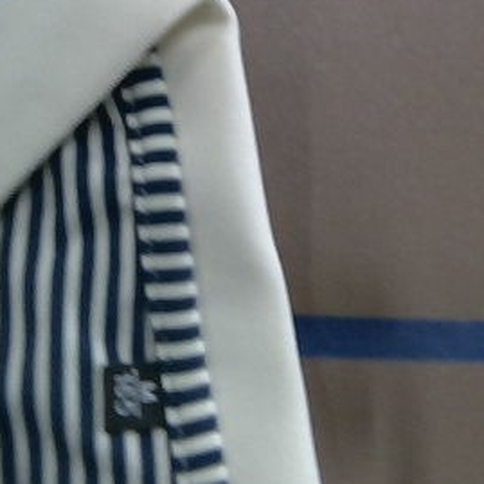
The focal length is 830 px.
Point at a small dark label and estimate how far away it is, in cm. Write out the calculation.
Position in the image: (132, 384)
Opposite edges: (131, 364), (136, 429)
Span in the image = √((136 - 131)² + (429 - 364)²) = 65 px
Actual span ≈ 1.4 cm
Depth = focal length × actual span / span in the image = 830 × 1.4 / 65 = 17.9 cm
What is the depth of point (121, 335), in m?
0.184
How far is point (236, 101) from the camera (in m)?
0.186
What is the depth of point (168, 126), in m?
0.185
